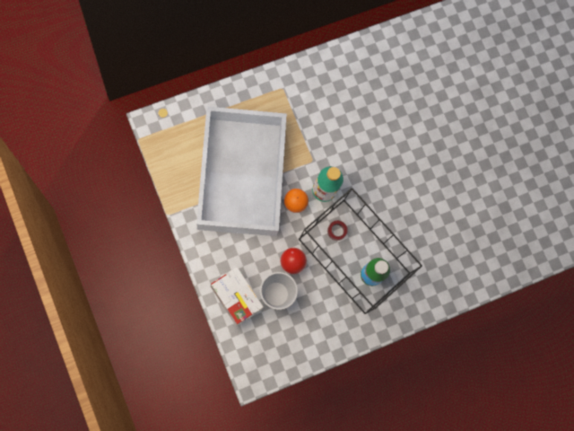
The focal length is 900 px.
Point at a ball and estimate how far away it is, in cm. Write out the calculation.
Location: (293, 260)
Edges: (284, 251), (302, 270)
Size in the image = sqrt((302 - 284)^2 + (270 - 251)^2) = 26 px
Actual size: about 6.4 cm
Distance = focal length * actual size / size in the image = 900 * 6.4 / 26 = 221.5 cm
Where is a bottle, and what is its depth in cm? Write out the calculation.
Location: (327, 184)
Edges: (316, 178), (338, 189)
Size in the image = sqrt((338 - 316)^2 + (189 - 178)^2) = 25 px
Actual size: about 5.9 cm
Distance = focal length * actual size / size in the image = 900 * 5.9 / 25 = 212.4 cm
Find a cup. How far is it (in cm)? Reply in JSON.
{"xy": [278, 290], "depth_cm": 224.6}
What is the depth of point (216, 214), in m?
2.271
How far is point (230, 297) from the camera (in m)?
2.171
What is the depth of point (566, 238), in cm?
234.8
